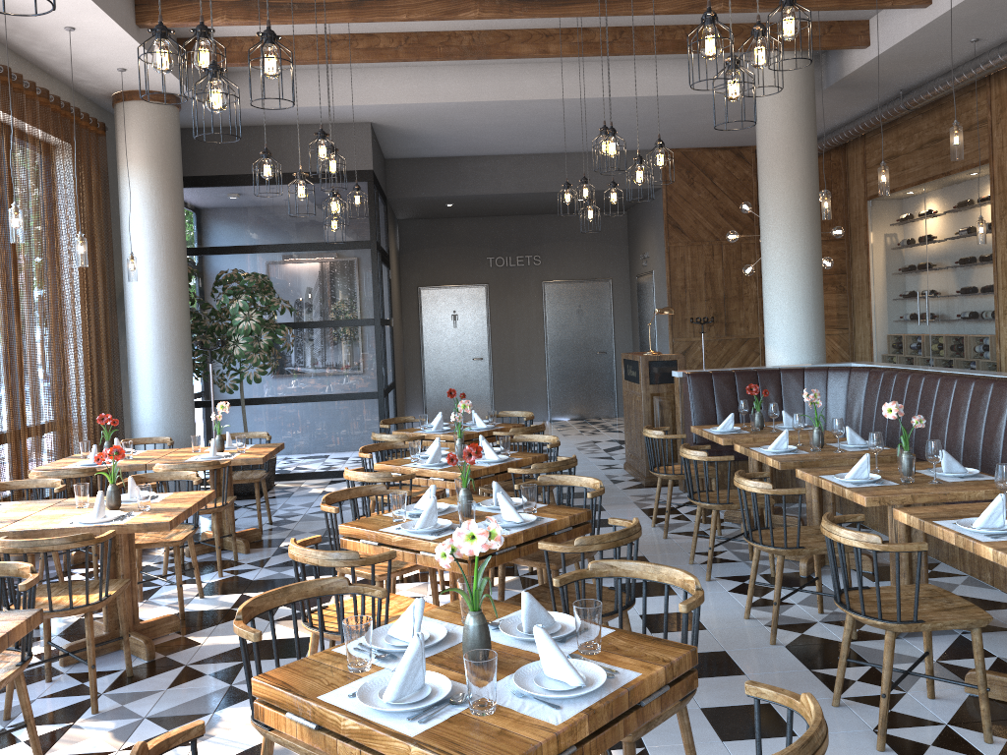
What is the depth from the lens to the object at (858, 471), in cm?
458.6
